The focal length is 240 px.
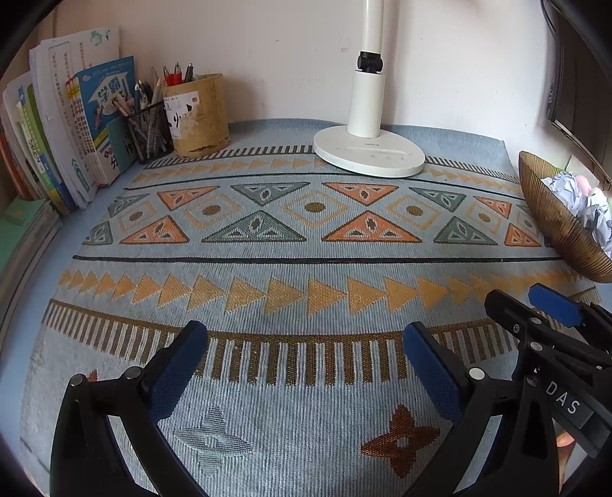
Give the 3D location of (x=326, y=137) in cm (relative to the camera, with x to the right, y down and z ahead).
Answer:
(3.2, -16.2, 29.3)

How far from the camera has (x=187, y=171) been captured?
271mm

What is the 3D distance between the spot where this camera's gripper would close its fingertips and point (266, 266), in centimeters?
5.1

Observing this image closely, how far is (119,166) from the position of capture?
0.287 m

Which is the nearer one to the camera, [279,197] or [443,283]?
[443,283]

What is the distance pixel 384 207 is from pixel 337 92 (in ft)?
0.791

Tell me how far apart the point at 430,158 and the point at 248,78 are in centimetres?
31.6

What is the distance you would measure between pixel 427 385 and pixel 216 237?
0.178 metres

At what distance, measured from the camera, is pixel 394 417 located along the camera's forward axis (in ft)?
0.312

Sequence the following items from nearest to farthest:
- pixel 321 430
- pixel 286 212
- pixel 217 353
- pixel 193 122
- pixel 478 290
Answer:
1. pixel 321 430
2. pixel 217 353
3. pixel 478 290
4. pixel 286 212
5. pixel 193 122

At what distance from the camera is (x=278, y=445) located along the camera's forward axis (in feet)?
0.287

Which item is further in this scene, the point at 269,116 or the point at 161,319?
the point at 269,116

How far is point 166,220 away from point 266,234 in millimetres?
110

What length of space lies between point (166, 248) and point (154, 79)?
1.158ft

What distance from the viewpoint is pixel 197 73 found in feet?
0.904

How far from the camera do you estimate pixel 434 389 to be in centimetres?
6.9

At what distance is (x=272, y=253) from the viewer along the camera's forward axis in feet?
0.570

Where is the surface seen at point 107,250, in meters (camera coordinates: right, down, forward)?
(-0.197, -0.005, 0.176)

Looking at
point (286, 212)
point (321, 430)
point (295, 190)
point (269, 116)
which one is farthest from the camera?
point (269, 116)

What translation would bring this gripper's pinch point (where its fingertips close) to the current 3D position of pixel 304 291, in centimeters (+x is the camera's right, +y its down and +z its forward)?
(0.1, -1.2, 2.0)

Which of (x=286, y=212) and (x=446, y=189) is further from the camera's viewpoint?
(x=446, y=189)

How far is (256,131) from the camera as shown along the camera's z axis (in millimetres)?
347

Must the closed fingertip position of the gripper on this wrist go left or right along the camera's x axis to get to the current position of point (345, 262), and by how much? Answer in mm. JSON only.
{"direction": "right", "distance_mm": 30}

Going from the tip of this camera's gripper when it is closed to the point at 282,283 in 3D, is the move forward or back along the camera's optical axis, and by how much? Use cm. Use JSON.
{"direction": "forward", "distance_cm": 2.5}

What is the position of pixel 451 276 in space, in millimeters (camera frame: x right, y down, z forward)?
(115, 17, 156)

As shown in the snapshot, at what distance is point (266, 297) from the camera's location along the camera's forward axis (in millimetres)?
147

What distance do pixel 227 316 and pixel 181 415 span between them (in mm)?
69
